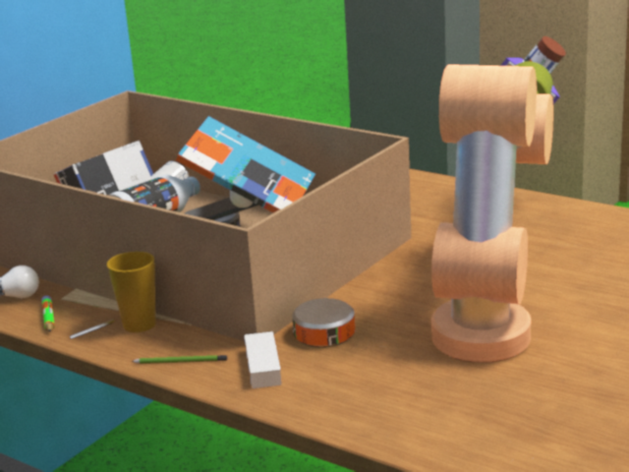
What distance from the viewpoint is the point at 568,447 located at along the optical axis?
4.353ft

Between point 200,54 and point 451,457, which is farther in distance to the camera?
point 200,54

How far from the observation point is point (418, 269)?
5.811 ft

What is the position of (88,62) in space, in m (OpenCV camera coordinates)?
(-0.461, -0.354, 2.391)

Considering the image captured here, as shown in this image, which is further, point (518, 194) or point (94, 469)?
point (94, 469)

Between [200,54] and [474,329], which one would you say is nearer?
[474,329]

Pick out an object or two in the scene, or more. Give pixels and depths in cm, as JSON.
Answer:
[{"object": "pen", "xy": [181, 359], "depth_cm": 155.5}, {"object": "cup", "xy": [134, 289], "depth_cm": 160.8}]

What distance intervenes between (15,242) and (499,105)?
0.81 metres

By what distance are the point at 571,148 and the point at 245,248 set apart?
6.683ft

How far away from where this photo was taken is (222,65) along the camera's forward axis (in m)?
5.42

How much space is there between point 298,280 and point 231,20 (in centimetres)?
477.0

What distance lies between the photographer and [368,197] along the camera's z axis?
1.75 meters

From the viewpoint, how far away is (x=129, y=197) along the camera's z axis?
5.602 feet

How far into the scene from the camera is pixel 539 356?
4.973 ft

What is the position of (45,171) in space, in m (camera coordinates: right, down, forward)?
(-0.461, -0.110, 2.009)

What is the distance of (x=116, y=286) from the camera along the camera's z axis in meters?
1.61

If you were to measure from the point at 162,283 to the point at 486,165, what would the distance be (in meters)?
0.50

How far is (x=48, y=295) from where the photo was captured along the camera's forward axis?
1.77 metres
